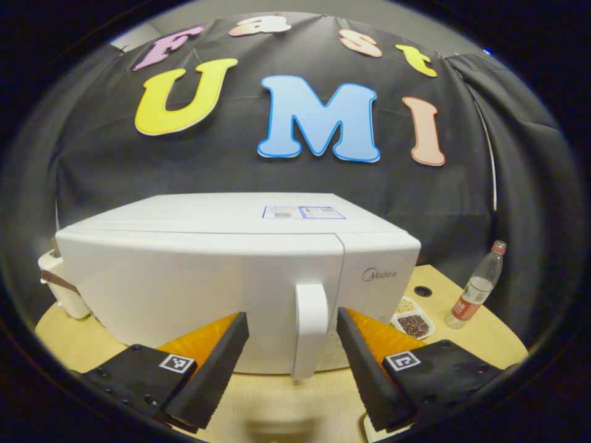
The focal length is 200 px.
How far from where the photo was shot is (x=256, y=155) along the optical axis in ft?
1.627

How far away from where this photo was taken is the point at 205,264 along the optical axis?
5.08 inches

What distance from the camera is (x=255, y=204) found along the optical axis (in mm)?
269

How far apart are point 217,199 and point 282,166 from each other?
253 millimetres

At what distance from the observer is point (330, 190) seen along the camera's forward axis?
54.2 cm

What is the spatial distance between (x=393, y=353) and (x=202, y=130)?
61.3 centimetres

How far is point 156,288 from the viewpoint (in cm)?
13.2

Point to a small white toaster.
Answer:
(60, 289)

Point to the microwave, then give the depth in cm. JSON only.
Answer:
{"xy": [192, 277], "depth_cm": 13.1}

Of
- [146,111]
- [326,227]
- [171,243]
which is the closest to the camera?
[171,243]

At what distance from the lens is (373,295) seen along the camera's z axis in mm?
152

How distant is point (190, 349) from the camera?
0.076m

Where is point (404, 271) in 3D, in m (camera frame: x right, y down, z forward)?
(0.095, 0.048, 0.147)

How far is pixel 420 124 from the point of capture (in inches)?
20.29

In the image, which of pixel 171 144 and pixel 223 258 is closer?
pixel 223 258

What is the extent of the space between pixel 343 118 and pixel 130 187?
0.671 meters

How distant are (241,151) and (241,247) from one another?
17.32 inches

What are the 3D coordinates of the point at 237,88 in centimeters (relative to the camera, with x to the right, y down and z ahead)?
(-16.8, -45.0, 43.7)

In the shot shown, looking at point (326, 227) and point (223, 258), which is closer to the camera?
point (223, 258)
